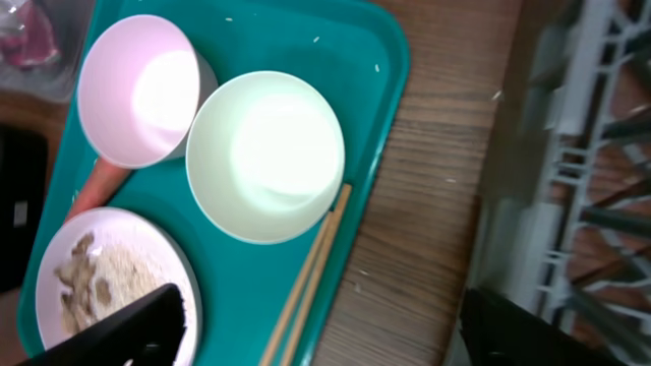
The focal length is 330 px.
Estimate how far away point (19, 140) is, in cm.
33.2
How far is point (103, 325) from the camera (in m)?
0.07
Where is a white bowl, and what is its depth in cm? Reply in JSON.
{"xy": [267, 158], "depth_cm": 27.6}
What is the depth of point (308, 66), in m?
0.27
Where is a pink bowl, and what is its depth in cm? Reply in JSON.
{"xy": [137, 90], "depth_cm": 30.3}
